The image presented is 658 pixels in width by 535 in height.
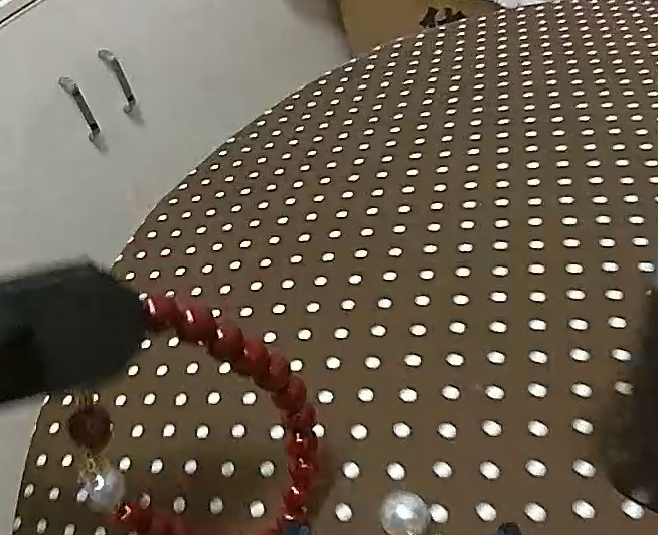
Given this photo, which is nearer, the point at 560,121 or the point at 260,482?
the point at 260,482

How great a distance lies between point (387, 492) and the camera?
0.485 feet

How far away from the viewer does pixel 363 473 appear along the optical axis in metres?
0.15

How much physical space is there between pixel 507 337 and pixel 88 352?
12.4 cm

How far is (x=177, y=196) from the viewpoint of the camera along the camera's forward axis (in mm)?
280

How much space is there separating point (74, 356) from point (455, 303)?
0.13 metres

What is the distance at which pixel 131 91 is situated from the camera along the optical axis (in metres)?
0.85

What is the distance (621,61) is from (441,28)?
11.2cm

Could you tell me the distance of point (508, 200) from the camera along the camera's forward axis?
0.22m

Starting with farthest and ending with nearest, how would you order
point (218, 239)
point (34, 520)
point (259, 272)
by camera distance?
point (218, 239) > point (259, 272) > point (34, 520)

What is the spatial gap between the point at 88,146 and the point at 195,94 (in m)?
0.20

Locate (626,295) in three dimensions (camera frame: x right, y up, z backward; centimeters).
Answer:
(9.0, -0.6, -17.4)

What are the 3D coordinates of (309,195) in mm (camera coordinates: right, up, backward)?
(-8, 29, -251)

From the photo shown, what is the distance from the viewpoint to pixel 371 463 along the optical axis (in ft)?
0.51

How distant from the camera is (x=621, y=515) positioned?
0.13 meters

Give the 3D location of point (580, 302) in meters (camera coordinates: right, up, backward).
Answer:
(0.075, -0.009, -0.176)

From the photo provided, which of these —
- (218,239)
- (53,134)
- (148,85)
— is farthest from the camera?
(148,85)

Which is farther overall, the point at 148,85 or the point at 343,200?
the point at 148,85

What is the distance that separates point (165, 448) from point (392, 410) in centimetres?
6.9

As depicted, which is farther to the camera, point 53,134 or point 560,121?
point 53,134

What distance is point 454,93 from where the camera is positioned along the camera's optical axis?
288mm

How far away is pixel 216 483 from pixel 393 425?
2.03 inches

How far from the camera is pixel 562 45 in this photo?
0.31m
